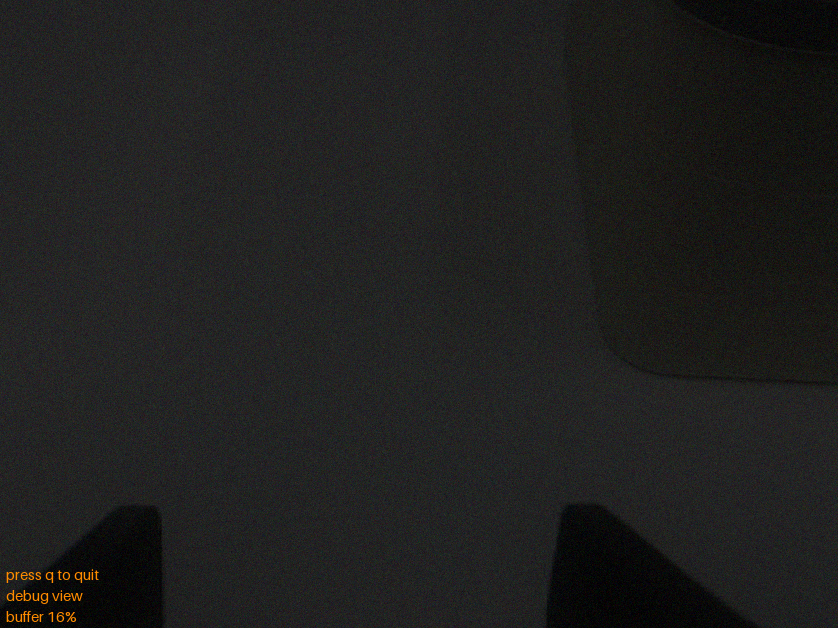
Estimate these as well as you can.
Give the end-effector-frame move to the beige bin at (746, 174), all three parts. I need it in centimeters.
15.2 centimetres right, 1.0 centimetres up, 23.2 centimetres forward
